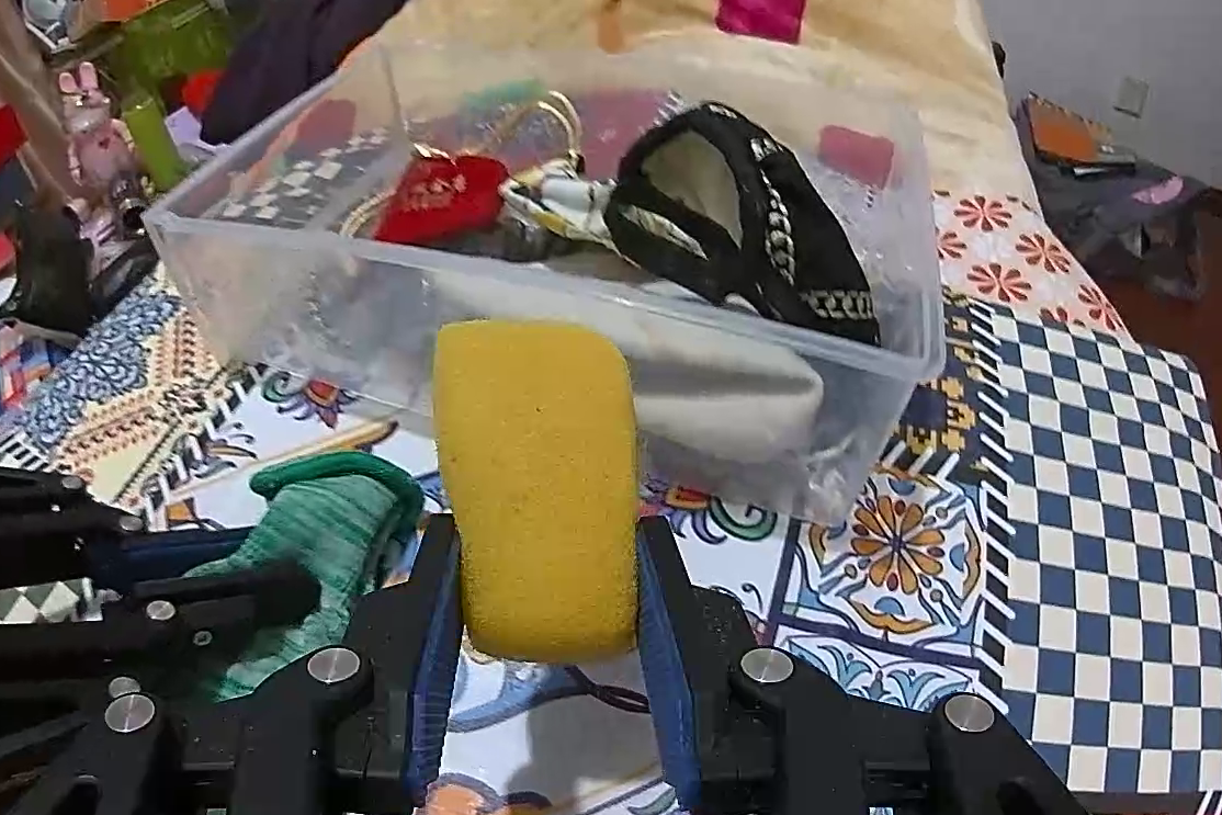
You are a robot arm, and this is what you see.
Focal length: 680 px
The green knitted cloth appears at a camera distance of 7in.
From the look of it, the yellow sponge is 5in from the camera.
